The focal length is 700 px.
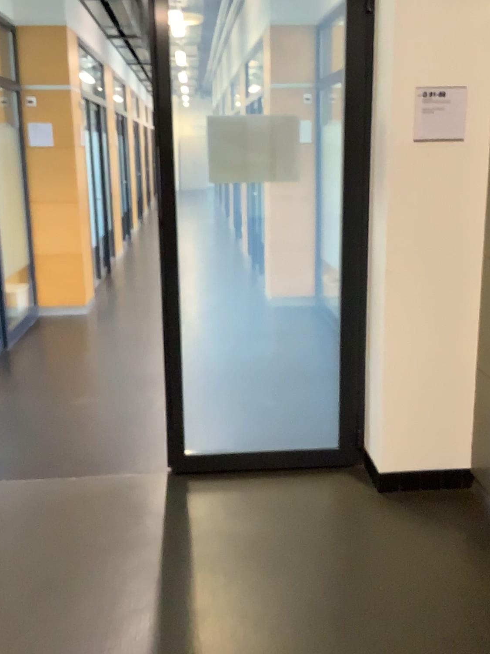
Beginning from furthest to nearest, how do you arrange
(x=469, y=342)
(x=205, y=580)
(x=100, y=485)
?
(x=100, y=485) > (x=469, y=342) > (x=205, y=580)

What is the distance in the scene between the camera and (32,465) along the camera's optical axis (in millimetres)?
3559

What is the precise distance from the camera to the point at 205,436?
3552 millimetres

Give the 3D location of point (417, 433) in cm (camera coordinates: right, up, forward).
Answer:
(79, -48, 323)

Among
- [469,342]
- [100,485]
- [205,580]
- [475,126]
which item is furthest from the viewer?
[100,485]

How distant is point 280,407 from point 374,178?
1.20 meters

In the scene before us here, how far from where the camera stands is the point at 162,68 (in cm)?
302

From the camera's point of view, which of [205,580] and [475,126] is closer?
[205,580]

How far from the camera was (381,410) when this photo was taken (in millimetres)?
3181

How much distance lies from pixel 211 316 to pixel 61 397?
1.64m

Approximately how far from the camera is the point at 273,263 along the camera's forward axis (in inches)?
127

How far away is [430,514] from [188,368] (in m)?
1.27

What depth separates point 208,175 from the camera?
3135 mm

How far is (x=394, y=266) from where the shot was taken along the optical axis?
2.99m

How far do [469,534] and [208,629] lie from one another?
1.17 meters

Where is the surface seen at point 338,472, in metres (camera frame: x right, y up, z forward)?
(0.46, -0.71, 3.47)

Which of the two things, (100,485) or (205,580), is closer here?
(205,580)

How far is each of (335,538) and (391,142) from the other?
5.37 ft

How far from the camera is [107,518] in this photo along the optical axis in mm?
3068

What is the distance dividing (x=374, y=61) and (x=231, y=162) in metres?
0.76

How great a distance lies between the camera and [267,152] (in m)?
3.13

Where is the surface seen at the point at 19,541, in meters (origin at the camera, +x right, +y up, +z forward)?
(-0.92, -0.87, 2.90)
